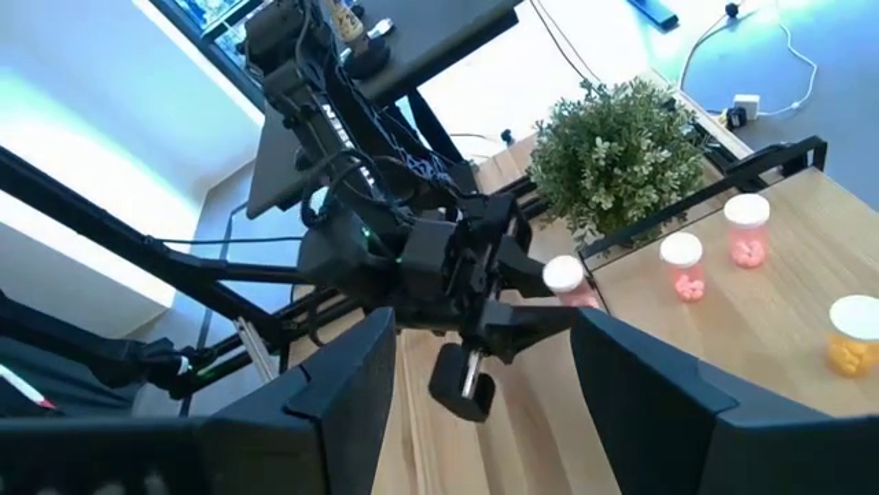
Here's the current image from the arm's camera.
in my own camera frame should I move up or down so I'm pointing straight at the orange bottle @ (850,334)
(A) up
(B) down
Answer: B
Can you tell how far the orange bottle @ (850,334) is from the camera?
(A) 11.9 cm
(B) 23.7 cm
(C) 46.9 cm
(D) 6.0 cm
Answer: B
The orange bottle @ (850,334) on the left side of the tool?
(A) No
(B) Yes
Answer: A
